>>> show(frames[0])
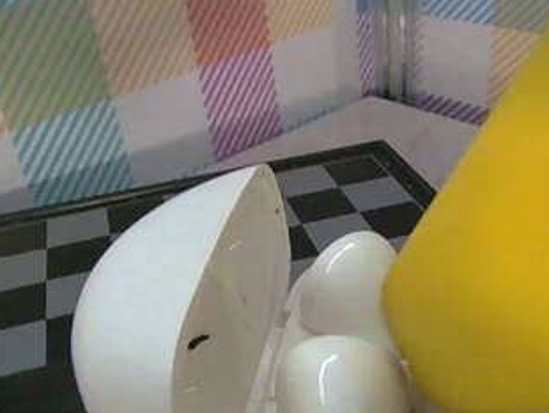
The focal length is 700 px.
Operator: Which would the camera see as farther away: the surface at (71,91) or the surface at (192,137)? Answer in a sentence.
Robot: The surface at (192,137) is the farther one.
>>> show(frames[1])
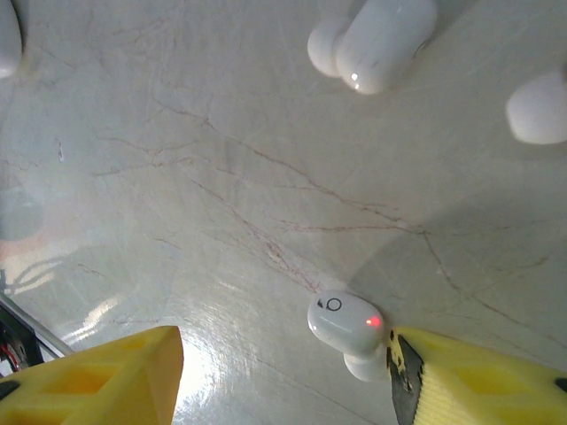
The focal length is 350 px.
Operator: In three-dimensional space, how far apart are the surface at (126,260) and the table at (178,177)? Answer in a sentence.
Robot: My estimate is 72 millimeters.
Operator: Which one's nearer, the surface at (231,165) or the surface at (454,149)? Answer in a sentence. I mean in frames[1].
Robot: The surface at (454,149) sits closer.
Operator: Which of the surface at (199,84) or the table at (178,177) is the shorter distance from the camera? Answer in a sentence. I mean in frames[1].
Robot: The nearer one is the surface at (199,84).
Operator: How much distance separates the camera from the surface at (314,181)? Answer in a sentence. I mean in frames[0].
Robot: I'd say 507 millimeters.
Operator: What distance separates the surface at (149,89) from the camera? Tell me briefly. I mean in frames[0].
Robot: Close to 619 millimeters.
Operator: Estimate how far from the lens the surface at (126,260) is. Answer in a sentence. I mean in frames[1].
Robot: It's roughly 180 millimeters from the lens.
